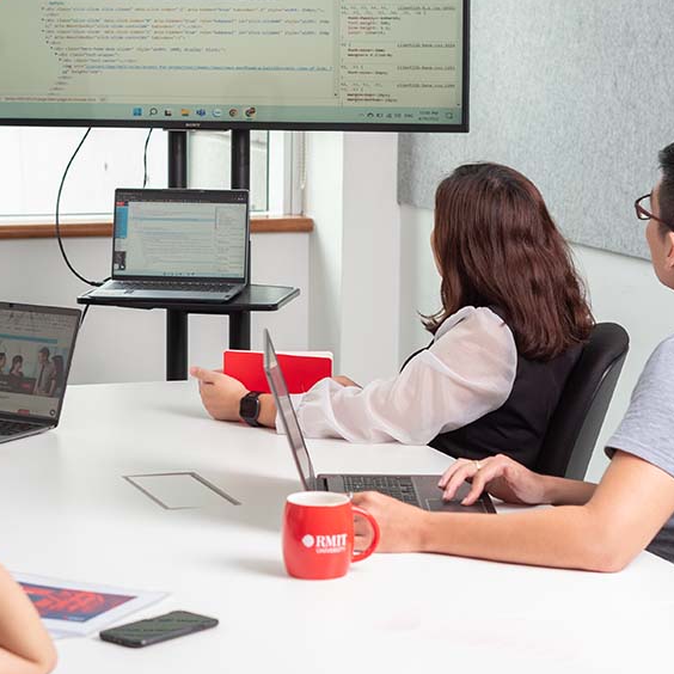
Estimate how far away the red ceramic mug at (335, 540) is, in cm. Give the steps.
Endpoints: (281, 535), (379, 535)
Physical size ≈ 10.7 cm
Size in the image = 379 - 281 = 98 px
Focal length ≈ 1520 px
Depth = focal length * physical size / size in the image = 1520 * 10.7 / 98 = 166.0 cm
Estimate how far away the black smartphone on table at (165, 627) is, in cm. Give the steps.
Endpoints: (106, 642), (209, 616)
Physical size ≈ 10.4 cm
Size in the image = sqrt((209 - 106)^2 + (642 - 616)^2) = 106 px
Depth = focal length * physical size / size in the image = 1520 * 10.4 / 106 = 149.1 cm
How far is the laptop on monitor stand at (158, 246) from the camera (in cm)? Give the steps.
Endpoints: (89, 304), (249, 195)
Physical size ≈ 42.2 cm
Size in the image = sqrt((249 - 89)^2 + (304 - 195)^2) = 194 px
Depth = focal length * physical size / size in the image = 1520 * 42.2 / 194 = 330.6 cm
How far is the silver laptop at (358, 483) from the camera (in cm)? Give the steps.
Endpoints: (265, 342), (494, 510)
Physical size ≈ 36.8 cm
Size in the image = sqrt((494 - 265)^2 + (510 - 342)^2) = 284 px
Depth = focal length * physical size / size in the image = 1520 * 36.8 / 284 = 197.0 cm
